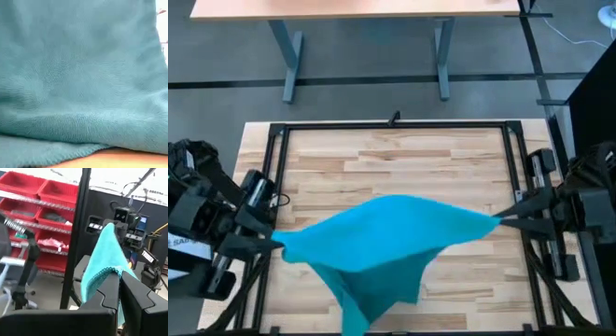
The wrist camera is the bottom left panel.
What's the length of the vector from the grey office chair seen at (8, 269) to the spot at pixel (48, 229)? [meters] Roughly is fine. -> 0.86 meters
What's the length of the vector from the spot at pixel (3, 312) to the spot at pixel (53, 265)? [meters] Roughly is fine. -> 0.94 meters
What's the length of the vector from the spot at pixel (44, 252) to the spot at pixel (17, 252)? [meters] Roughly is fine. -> 0.42 meters
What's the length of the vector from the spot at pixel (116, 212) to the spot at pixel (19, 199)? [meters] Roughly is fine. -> 2.31 meters
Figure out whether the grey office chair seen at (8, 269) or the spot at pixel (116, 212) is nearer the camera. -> The spot at pixel (116, 212)
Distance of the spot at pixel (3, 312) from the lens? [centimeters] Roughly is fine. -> 219 centimeters
